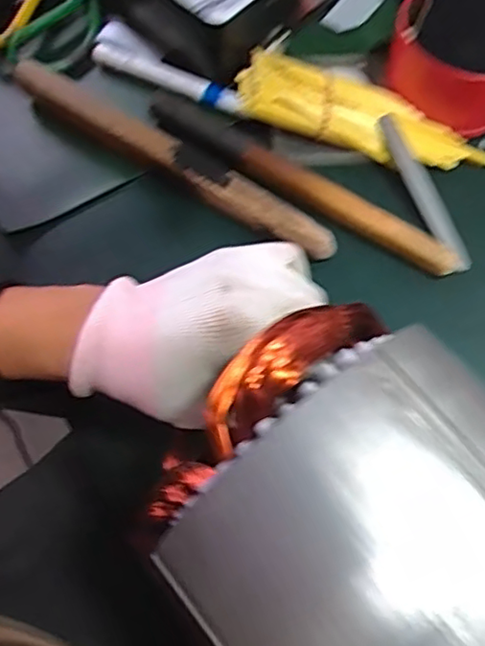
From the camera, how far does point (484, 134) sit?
1.622 ft

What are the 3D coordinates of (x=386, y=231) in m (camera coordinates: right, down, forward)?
(0.104, -0.066, 0.448)

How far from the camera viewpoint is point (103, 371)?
314 millimetres

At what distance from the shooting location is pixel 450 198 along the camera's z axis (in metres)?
0.479

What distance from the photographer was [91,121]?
1.555 feet

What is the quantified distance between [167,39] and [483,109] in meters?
0.255

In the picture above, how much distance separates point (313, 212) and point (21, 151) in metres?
0.233

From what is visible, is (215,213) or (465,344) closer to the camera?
(465,344)

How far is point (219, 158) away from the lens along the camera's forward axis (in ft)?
1.508

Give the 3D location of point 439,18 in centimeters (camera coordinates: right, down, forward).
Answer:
(15.1, -23.3, 47.7)

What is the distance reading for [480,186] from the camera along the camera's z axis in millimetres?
481

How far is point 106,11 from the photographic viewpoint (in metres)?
0.529

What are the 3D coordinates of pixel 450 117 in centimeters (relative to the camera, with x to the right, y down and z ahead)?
(16.2, -15.9, 48.1)

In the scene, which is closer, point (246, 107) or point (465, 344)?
point (465, 344)

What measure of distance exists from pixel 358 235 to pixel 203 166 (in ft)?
0.405

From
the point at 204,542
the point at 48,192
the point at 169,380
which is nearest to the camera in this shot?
the point at 204,542

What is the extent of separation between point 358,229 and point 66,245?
0.738 ft

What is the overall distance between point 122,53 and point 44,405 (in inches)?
11.64

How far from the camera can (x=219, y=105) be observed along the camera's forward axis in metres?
0.496

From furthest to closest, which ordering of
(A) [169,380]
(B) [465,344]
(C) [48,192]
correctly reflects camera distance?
1. (C) [48,192]
2. (B) [465,344]
3. (A) [169,380]

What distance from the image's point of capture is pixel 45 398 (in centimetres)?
38.4

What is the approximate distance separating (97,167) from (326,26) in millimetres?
233
